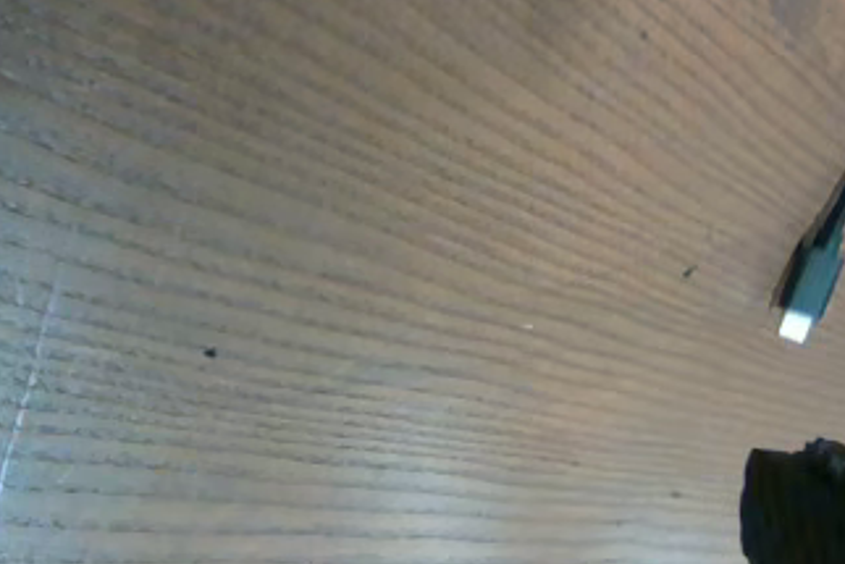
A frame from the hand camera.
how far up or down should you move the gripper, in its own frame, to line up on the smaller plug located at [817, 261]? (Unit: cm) 5.4 down
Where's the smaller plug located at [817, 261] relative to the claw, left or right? right
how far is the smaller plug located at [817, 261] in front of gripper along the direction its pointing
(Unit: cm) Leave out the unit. 14.2
